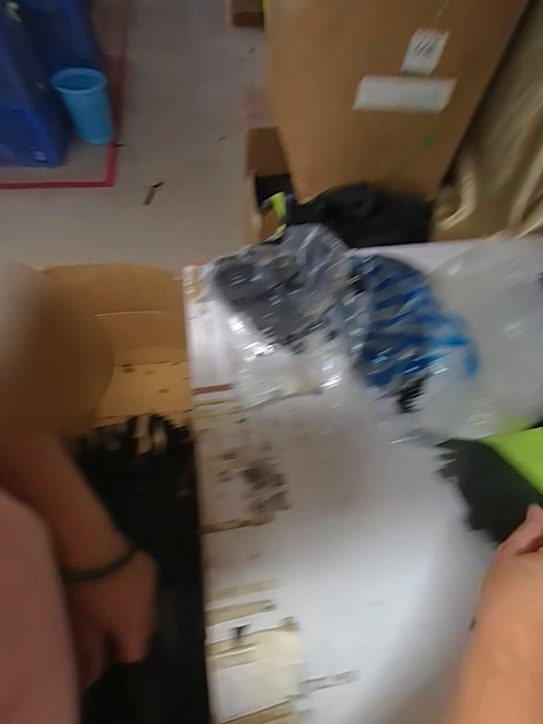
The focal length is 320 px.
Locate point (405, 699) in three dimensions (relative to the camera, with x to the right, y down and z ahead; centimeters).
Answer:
(13.6, 34.6, 30.0)

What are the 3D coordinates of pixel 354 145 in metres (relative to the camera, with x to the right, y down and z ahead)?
(0.214, -0.554, 0.855)

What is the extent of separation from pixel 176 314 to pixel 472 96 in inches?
37.96

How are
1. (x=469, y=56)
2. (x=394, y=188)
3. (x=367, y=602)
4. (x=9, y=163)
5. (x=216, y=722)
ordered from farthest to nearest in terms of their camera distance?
(x=9, y=163), (x=394, y=188), (x=469, y=56), (x=367, y=602), (x=216, y=722)

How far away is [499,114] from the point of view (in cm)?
82.7

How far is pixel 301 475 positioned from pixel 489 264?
1.839ft

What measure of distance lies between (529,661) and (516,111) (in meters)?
1.076

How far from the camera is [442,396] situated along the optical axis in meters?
0.467

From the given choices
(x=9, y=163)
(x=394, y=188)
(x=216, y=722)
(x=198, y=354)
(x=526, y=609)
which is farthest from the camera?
(x=9, y=163)

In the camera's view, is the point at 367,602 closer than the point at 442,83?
Yes

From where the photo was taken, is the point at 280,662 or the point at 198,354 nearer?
the point at 280,662

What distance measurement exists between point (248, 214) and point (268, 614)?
1514 mm

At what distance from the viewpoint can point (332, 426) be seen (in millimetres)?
448

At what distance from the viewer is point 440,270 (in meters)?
0.601

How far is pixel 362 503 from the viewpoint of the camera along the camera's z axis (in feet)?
1.339

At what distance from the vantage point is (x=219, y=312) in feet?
1.769

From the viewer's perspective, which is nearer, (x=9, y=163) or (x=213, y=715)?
(x=213, y=715)

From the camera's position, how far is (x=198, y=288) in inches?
22.79

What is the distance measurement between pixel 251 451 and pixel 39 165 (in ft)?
6.983

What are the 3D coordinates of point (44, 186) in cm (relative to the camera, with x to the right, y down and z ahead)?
(-125.2, -95.7, 185.1)

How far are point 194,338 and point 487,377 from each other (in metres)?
0.460

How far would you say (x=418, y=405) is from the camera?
1.536ft

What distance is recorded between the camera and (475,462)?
0.411 m
